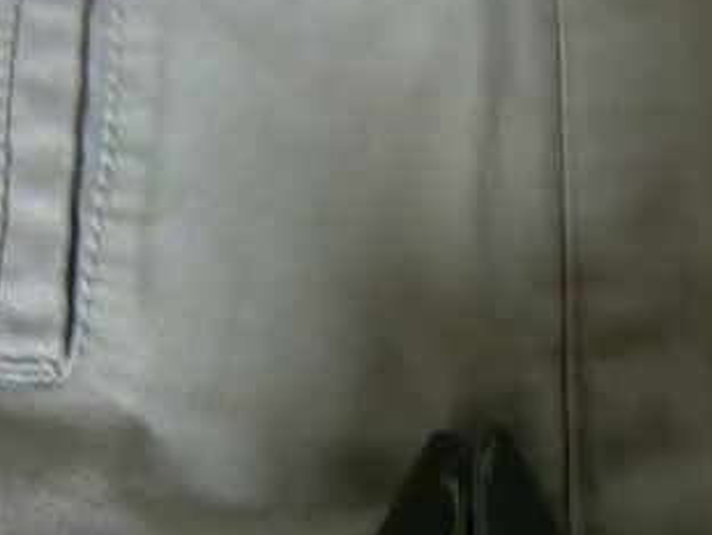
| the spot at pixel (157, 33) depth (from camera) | 119 millimeters |
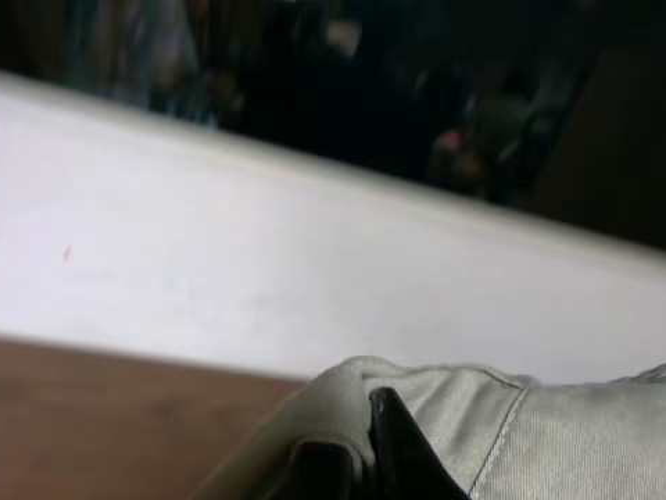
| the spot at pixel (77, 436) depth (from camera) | 605 millimeters |
